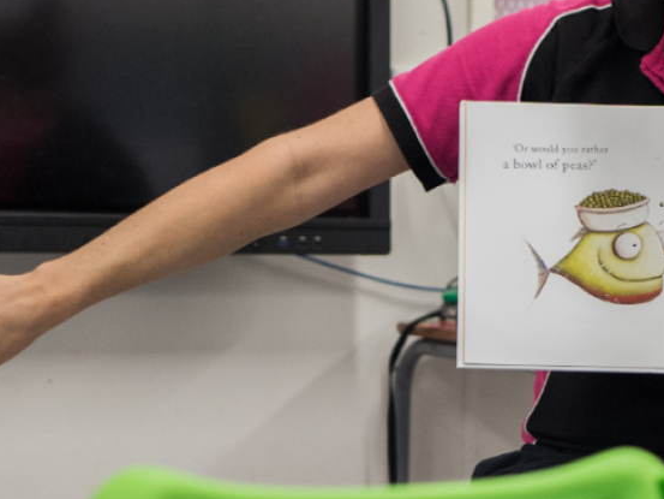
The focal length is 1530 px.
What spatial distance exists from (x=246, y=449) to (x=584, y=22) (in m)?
0.82

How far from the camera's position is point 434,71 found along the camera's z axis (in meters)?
1.48

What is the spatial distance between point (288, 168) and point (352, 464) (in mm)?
785

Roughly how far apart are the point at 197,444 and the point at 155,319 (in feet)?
0.57

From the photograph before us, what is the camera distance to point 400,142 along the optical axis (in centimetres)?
147

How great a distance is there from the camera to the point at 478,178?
4.31 feet

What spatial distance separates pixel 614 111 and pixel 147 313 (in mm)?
831

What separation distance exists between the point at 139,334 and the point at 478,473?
1.96ft

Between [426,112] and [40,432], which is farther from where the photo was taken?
[40,432]

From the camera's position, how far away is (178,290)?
199 cm

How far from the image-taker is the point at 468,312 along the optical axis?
1.30m

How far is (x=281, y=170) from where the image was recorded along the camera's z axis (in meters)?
1.40

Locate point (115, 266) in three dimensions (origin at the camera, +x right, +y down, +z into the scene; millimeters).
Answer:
(-174, 15, 1295)

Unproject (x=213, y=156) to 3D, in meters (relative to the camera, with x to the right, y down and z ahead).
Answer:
(-0.14, -0.11, 1.93)

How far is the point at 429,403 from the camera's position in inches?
83.8

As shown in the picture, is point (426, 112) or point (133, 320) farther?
point (133, 320)

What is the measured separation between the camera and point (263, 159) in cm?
140

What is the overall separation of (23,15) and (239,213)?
1.83 feet

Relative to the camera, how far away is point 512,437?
216 cm

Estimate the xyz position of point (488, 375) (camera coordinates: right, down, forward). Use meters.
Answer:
(0.22, 0.18, 2.15)
